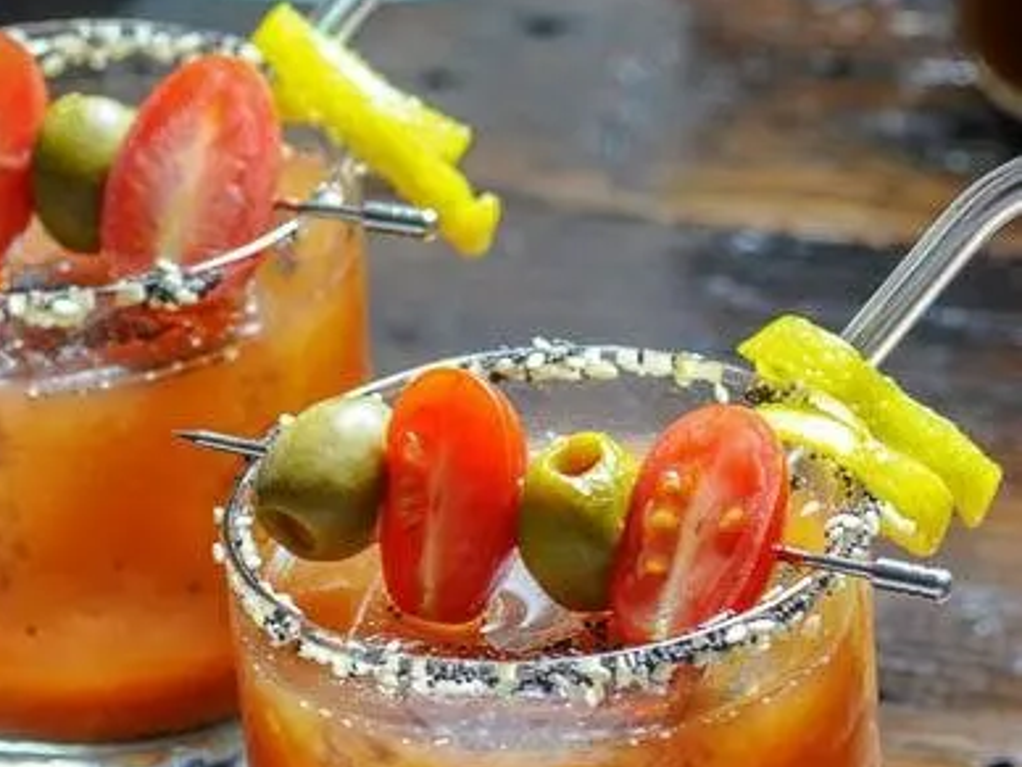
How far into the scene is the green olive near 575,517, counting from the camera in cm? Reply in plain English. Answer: That's 74.3 cm.
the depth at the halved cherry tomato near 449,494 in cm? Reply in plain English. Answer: I'd estimate 75.1 cm.
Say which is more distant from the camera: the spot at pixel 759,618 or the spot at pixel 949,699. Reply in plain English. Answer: I'd go with the spot at pixel 949,699.
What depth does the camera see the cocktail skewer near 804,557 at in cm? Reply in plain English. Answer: About 74.6 cm.
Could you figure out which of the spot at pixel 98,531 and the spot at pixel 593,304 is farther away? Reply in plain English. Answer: That would be the spot at pixel 593,304.
